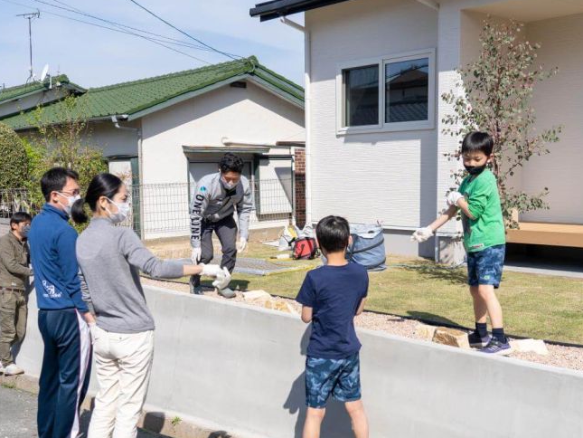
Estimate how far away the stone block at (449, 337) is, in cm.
559.4
